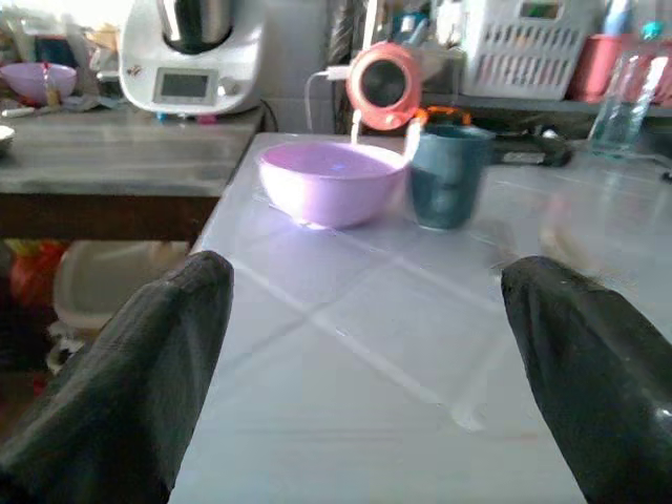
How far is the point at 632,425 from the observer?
60 millimetres

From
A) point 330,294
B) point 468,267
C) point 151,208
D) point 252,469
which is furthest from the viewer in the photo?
point 151,208

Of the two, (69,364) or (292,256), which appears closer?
(69,364)

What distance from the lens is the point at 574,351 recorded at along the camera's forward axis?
0.072 meters

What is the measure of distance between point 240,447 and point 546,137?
749 mm

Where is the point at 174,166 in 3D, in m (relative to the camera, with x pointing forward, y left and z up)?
(0.597, 0.227, 0.114)

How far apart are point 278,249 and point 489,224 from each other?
227 mm

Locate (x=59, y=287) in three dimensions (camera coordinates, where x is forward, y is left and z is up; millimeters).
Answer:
(1017, 663, -93)

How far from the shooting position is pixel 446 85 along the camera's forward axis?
83.9 cm

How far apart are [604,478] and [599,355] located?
0.019m

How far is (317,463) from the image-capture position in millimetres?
188

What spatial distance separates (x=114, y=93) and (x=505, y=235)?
0.966 metres

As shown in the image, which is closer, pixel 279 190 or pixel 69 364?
pixel 69 364

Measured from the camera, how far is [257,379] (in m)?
0.231

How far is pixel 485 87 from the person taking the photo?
0.831 meters

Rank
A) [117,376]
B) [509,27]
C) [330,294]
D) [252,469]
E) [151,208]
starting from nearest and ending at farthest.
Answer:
[117,376] < [252,469] < [330,294] < [151,208] < [509,27]

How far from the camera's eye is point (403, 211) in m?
0.455

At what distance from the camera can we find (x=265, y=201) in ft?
1.584

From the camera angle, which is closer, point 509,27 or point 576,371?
point 576,371

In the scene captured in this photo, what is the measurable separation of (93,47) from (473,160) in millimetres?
1019

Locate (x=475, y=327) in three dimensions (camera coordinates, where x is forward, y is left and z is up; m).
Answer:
(0.281, -0.091, -0.052)

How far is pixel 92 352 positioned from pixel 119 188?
0.536 m

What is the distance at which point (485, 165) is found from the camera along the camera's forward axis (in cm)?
39.8
